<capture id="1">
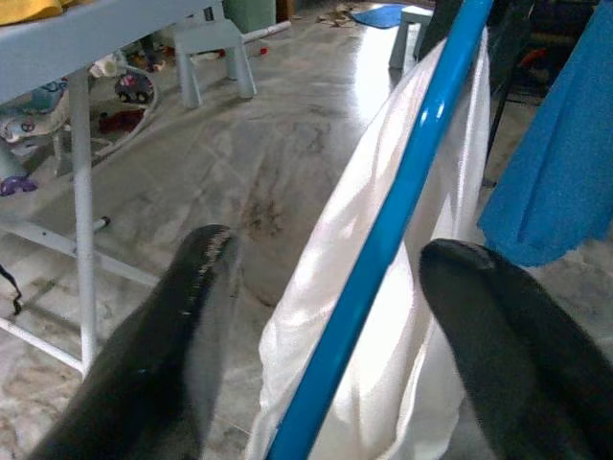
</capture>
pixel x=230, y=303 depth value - 8.6 centimeters
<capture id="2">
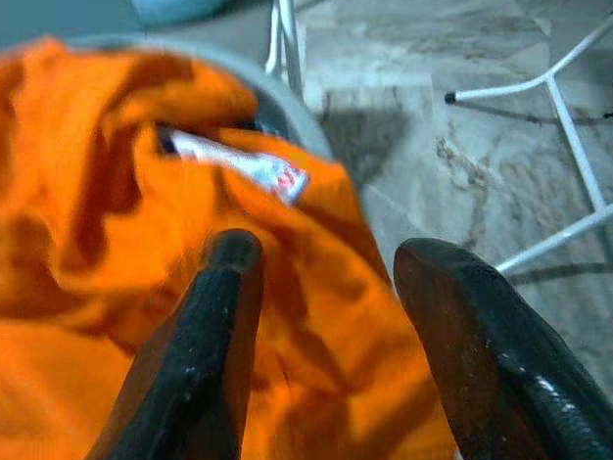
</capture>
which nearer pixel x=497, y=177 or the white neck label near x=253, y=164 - The white neck label near x=253, y=164
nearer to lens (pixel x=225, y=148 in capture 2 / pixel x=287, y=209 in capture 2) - Pixel x=287, y=209 in capture 2
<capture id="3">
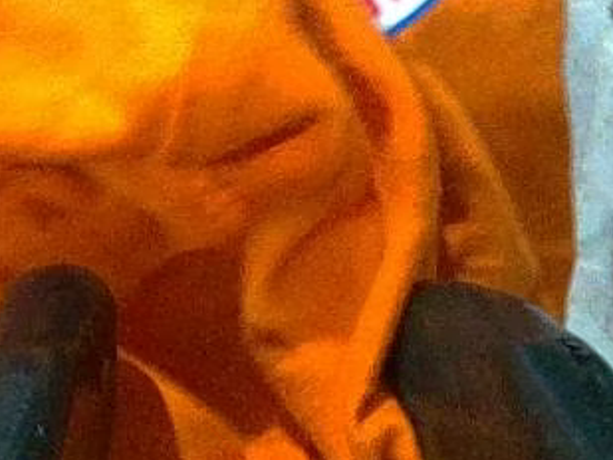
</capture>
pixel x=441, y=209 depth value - 11.1 centimeters
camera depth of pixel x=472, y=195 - 11.1 centimeters
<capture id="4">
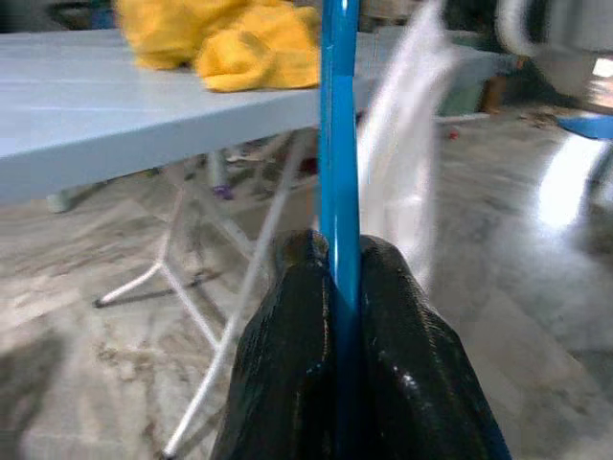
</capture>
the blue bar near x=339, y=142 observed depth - 9.7 centimeters
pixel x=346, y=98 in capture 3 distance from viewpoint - 9.1 centimeters
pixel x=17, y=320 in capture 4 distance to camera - 111.1 centimeters
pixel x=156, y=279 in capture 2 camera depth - 11.8 centimeters
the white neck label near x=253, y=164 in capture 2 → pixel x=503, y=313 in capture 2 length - 10.3 centimeters
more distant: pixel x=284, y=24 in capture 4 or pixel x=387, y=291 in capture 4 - Pixel x=284, y=24 in capture 4
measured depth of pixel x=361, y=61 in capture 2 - 121.0 centimeters
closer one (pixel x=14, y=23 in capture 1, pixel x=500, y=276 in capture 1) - Pixel x=500, y=276 in capture 1
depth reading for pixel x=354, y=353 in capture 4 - 7.0 centimeters
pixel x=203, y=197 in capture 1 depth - 129.5 centimeters
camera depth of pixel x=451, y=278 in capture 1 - 8.9 centimeters
